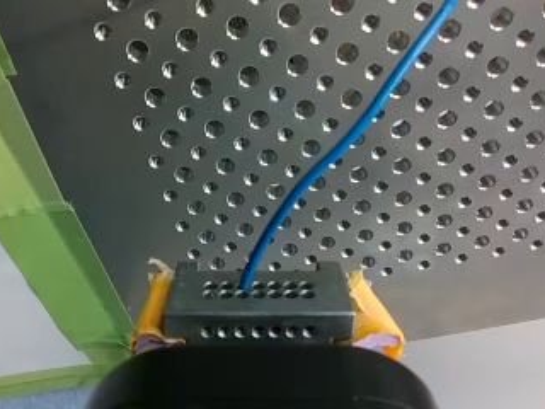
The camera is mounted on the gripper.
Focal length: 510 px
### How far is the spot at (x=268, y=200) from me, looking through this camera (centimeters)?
From the viewpoint of this photo, the spot at (x=268, y=200) is 25.4 centimeters away.

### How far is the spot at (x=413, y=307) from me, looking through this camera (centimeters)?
From the viewpoint of this photo, the spot at (x=413, y=307) is 31.4 centimeters away.

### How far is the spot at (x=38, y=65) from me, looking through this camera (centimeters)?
From the viewpoint of this photo, the spot at (x=38, y=65) is 20.3 centimeters away.

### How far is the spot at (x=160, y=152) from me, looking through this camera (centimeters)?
From the viewpoint of this photo, the spot at (x=160, y=152) is 23.3 centimeters away.

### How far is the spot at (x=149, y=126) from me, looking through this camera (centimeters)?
From the viewpoint of this photo, the spot at (x=149, y=126) is 22.4 centimeters away.

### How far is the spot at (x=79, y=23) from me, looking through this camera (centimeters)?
From the viewpoint of this photo, the spot at (x=79, y=23) is 19.5 centimeters away.

